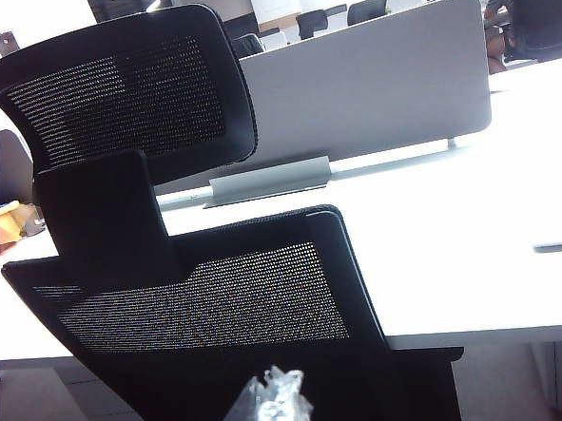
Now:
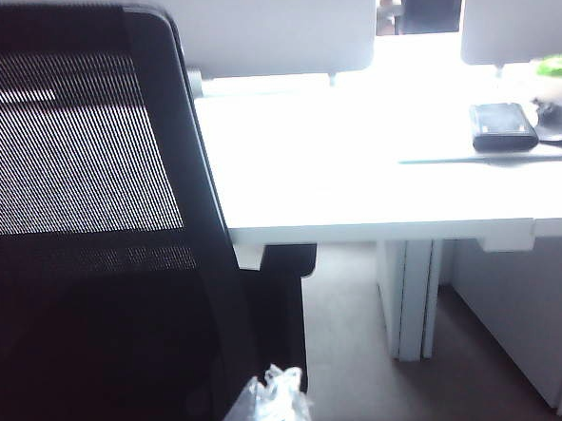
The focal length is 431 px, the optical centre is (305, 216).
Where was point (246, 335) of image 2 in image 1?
[408, 420]
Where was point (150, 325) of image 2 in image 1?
[328, 411]
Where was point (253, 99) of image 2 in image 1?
[379, 174]
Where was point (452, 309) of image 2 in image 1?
out of view
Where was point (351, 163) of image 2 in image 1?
[485, 251]
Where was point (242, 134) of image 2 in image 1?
[377, 220]
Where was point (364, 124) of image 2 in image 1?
[492, 198]
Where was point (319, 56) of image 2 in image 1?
[436, 124]
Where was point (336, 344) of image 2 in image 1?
[486, 393]
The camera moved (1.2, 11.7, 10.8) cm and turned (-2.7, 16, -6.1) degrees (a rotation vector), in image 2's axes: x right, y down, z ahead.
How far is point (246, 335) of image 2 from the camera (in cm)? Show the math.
In image 1: (408, 420)
Lens distortion: small
Corrected for the turn = (408, 420) rotated by (2.7, -16, 6.1) degrees = (265, 395)
Parallax in y = 395 - 335 = 60 px
Pixels from centre = 395 - 216 = 179 px
Depth = (focal length · move down - pixels from centre · move ahead) / parallax = (431 · 11.7 - 179 · 10.8) / 60 = (5042.7 - 1933.2) / 60 = 3109.5 / 60 = 51.8 cm
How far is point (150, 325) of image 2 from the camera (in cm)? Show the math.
In image 1: (328, 411)
Lens distortion: small
Corrected for the turn = (328, 411) rotated by (2.7, -16, 6.1) degrees = (187, 387)
Parallax in y = 387 - 325 = 62 px
Pixels from centre = 387 - 216 = 171 px
Depth = (focal length · move down - pixels from centre · move ahead) / parallax = (431 · 11.7 - 171 · 10.8) / 62 = (5042.7 - 1846.8) / 62 = 3195.9 / 62 = 51.5 cm
